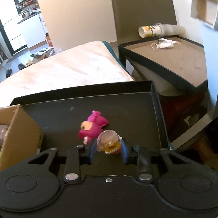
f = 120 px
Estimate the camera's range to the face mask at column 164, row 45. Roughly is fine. 0.43 meters
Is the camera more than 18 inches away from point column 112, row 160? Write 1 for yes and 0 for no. 0
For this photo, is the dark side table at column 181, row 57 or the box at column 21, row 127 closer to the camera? The box
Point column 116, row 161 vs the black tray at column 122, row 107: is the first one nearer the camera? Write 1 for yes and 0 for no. 1
